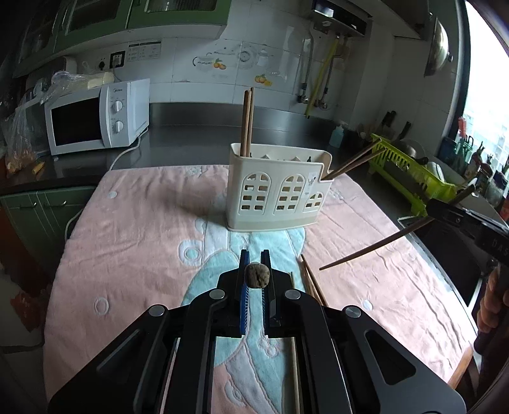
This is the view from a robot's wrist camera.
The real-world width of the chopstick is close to 1.3 cm.
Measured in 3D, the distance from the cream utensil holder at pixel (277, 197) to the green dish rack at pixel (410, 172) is 64.1 cm.
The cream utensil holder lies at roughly 32.8 cm from the camera.
